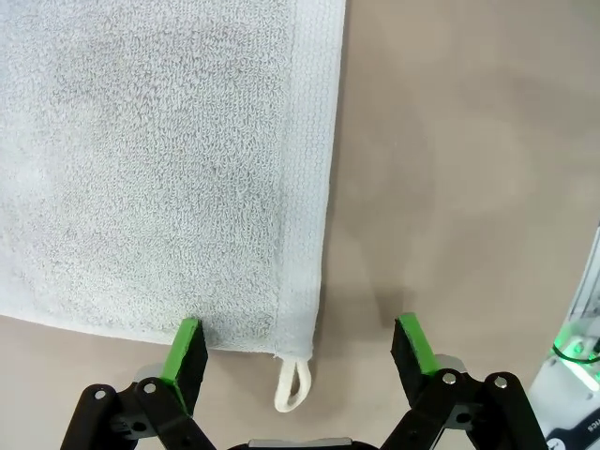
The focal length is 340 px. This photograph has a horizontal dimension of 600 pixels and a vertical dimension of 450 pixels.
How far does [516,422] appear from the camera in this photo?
0.070 metres

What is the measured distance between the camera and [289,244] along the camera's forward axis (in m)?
0.134

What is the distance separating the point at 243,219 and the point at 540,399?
431 mm

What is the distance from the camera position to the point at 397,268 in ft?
0.457

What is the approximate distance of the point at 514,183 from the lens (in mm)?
128

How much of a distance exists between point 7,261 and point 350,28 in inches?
7.70

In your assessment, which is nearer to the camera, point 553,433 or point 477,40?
point 477,40

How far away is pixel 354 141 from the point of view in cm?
12.1

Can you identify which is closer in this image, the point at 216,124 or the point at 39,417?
the point at 216,124

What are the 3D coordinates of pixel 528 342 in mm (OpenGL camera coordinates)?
(134, -65, -160)

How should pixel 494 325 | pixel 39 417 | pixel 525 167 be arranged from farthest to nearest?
pixel 39 417 > pixel 494 325 > pixel 525 167

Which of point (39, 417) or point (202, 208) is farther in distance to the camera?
point (39, 417)

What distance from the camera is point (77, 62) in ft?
0.339

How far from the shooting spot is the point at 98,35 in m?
0.101

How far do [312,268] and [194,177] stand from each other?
59 millimetres

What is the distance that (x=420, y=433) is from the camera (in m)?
0.074

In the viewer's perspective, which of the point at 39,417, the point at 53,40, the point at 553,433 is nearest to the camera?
the point at 53,40

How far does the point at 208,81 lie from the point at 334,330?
0.381ft

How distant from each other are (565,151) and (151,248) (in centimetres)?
19.3

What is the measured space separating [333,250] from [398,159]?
0.044 metres

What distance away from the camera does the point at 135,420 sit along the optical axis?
85 mm

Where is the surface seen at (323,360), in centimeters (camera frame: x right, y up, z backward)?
(1.2, -6.2, -15.5)

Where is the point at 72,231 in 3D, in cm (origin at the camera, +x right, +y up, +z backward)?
(-10.0, 0.0, -12.8)
